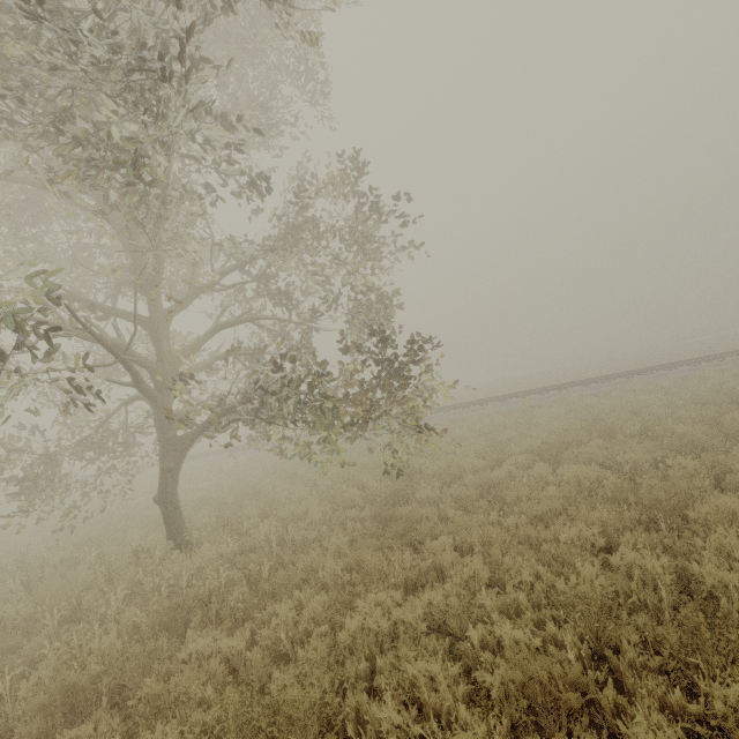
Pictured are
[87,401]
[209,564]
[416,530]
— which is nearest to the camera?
[87,401]

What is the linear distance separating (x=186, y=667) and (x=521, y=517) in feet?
17.7

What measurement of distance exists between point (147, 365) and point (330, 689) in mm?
7446

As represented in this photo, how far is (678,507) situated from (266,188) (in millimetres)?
8419

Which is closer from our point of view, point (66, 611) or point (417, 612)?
point (417, 612)

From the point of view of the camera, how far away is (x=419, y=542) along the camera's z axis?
7.25m

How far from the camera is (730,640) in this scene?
3166 mm

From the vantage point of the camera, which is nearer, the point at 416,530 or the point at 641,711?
the point at 641,711

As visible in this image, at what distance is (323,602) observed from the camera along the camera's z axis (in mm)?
5066

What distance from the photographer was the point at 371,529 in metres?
7.39

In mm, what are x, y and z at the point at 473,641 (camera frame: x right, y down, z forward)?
(1116, 2905, 3947)

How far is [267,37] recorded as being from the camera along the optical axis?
925cm

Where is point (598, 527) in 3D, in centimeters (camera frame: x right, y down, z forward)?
(351, 241, 565)

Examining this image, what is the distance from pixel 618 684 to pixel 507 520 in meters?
3.17

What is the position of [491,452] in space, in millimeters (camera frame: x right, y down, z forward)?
(3866, 2620, 11727)

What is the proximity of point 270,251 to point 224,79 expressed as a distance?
6699mm

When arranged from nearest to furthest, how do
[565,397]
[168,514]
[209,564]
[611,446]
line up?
[209,564], [168,514], [611,446], [565,397]

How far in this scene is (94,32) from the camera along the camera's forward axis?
3.31m

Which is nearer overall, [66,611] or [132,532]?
[66,611]

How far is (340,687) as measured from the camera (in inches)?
148

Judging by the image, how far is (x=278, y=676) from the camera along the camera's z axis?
401cm

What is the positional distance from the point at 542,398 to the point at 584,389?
222 cm

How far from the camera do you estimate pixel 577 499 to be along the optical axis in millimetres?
6953
